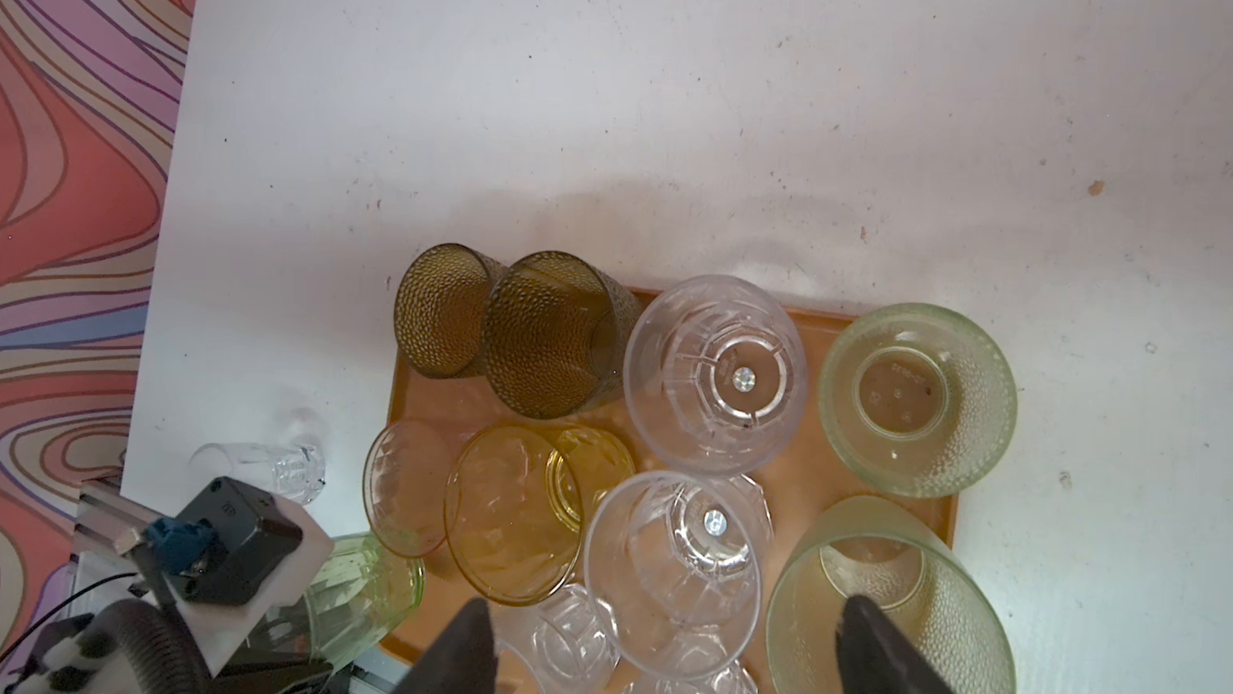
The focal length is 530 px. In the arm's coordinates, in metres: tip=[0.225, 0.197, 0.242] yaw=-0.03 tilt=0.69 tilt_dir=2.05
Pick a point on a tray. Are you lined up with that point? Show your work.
Tray: at (808, 478)
Spot straight below the gripper: (801, 464)
Offset right in the image ≈ 0.003 m
Offset up in the image ≈ -0.007 m
Image right, in the arm's axes = (cos(yaw), sin(yaw)) = (cos(-0.03), sin(-0.03)) = (1.000, -0.030)
Image up, in the arm's axes = (-sin(yaw), cos(yaw)) = (0.030, 1.000)
Move = offset right * image right + offset up * image up = 0.003 * (1.000, -0.030) + (-0.007) * (0.030, 1.000) = (0.003, -0.007) m
Goal = tip + move = (0.225, 0.197) + (0.003, -0.007) = (0.228, 0.190) m
Length of the move = sqrt(0.003^2 + (-0.007)^2) = 0.008 m
Lined up (within 0.02 m)? 0.008 < 0.02, so yes
